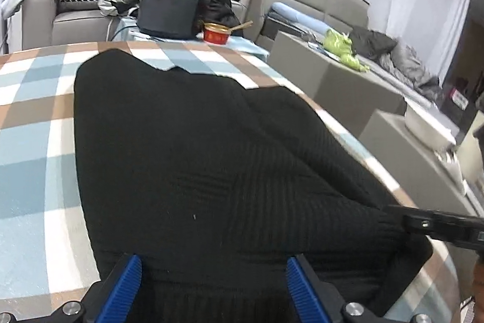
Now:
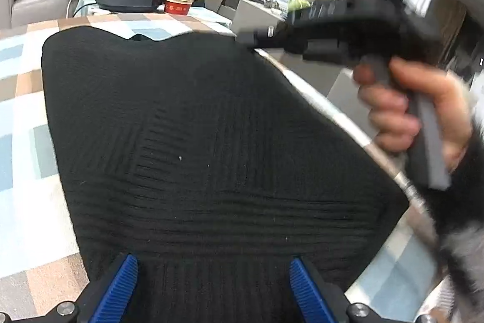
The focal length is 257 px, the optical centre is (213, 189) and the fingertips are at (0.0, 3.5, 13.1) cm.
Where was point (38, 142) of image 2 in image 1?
[65, 171]
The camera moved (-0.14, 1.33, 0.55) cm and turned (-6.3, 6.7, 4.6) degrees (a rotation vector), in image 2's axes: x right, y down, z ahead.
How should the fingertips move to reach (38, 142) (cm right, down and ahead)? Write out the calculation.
In image 1: (65, 171)
Lens distortion: too large to triangulate
Depth ≈ 18.8 cm
Right of the camera ≈ -15.7 cm
Down from the camera ≈ -4.2 cm
From the fingertips = (right, down, depth) − fingertips = (-15.7, -4.2, 18.8) − (0.0, 3.5, 13.1) = (-15.7, -7.7, 5.7) cm
Between the fingers? no
